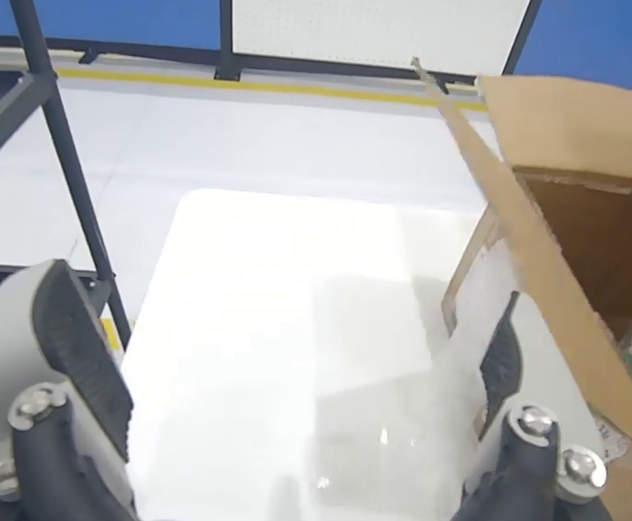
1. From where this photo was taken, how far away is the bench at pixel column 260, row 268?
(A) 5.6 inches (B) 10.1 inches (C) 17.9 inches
C
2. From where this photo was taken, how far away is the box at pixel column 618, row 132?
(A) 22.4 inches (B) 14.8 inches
B
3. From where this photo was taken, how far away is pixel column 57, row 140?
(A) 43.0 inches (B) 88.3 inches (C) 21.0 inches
C
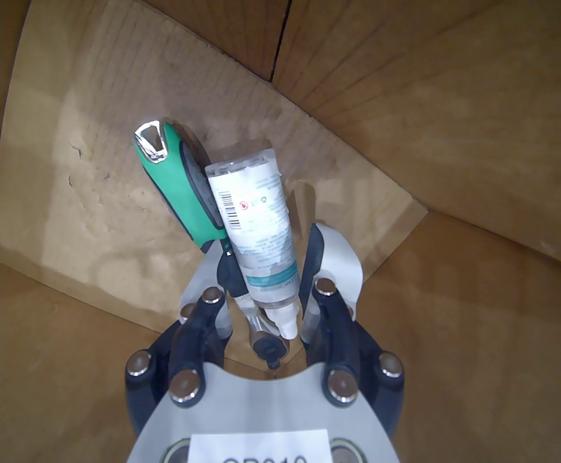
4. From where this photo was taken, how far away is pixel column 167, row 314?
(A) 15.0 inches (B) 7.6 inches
B
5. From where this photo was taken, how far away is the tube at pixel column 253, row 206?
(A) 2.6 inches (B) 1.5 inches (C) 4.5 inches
C
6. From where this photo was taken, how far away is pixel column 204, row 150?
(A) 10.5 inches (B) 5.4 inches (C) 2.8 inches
B
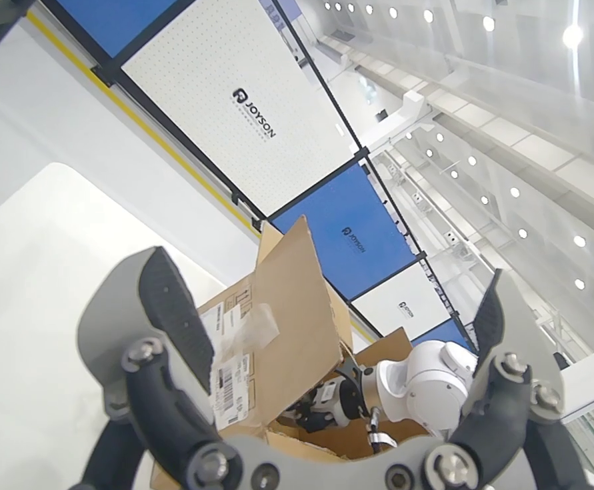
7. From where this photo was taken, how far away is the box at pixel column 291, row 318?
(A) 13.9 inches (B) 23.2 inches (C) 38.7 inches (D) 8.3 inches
A
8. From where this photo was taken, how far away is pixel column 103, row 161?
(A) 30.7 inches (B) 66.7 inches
B
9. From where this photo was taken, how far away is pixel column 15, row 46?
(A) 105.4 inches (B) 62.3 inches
B
